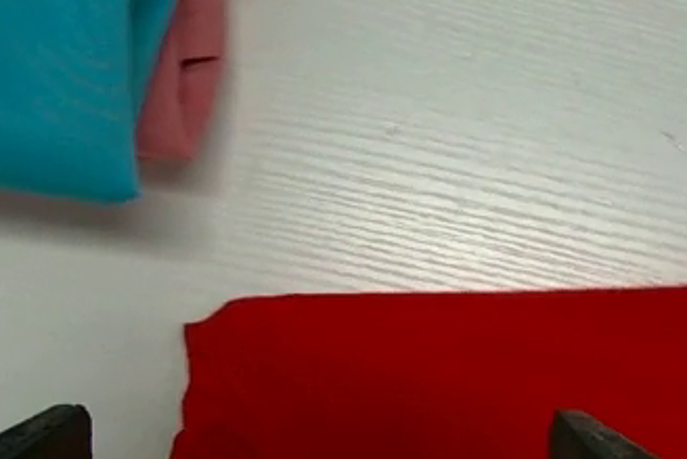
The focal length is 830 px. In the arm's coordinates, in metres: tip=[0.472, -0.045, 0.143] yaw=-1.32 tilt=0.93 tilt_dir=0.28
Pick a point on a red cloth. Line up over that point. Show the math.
Red cloth: at (363, 441)
Spot straight below the gripper: (343, 402)
Gap right in the image ≈ 0.007 m
Gap up in the image ≈ -0.013 m
Image right, in the arm's axes = (cos(yaw), sin(yaw)) = (cos(-1.32), sin(-1.32)) = (0.248, -0.969)
Image up, in the arm's axes = (-sin(yaw), cos(yaw)) = (0.969, 0.248)
Move = gap right × image right + gap up × image up = 0.007 × (0.248, -0.969) + (-0.013) × (0.969, 0.248) = (-0.011, -0.010) m
Target = tip + move = (0.472, -0.045) + (-0.011, -0.010) = (0.461, -0.055) m
Length of the move = √((-0.011)² + (-0.010)²) = 0.015 m
Lined up already (within 0.02 m)? 0.015 < 0.02, so yes
